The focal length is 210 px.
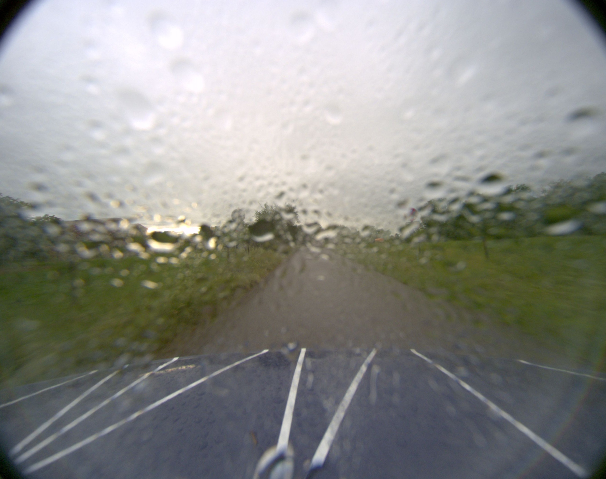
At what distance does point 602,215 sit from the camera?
55.3m

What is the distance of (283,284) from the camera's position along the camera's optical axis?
833 cm

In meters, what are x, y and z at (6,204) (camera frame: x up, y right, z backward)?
(3.85, -30.77, -21.96)

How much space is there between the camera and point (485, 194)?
76.5m

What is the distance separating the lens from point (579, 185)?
220ft

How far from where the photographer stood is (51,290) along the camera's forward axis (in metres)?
7.38

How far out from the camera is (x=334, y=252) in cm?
2722

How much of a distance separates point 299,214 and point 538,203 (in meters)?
75.3

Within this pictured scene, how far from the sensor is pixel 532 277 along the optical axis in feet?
18.0

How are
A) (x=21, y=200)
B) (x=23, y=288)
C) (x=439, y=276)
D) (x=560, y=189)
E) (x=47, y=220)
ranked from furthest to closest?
1. (x=560, y=189)
2. (x=47, y=220)
3. (x=21, y=200)
4. (x=23, y=288)
5. (x=439, y=276)

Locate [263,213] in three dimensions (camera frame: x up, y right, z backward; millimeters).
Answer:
(4149, -5943, -30952)

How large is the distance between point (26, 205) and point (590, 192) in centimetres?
11292

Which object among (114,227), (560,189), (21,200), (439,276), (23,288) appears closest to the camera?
(439,276)

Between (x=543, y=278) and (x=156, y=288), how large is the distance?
979cm

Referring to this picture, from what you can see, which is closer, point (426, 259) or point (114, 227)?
point (426, 259)

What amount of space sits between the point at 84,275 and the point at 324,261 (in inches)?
551

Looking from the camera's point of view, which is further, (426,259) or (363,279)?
(426,259)

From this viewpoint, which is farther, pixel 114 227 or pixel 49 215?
pixel 114 227

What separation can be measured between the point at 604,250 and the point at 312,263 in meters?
13.2

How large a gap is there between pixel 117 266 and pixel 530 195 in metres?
110

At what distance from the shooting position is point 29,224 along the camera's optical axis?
76.4ft

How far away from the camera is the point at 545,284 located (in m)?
4.96

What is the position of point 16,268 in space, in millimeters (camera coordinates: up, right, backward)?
(-2177, -23397, -17303)
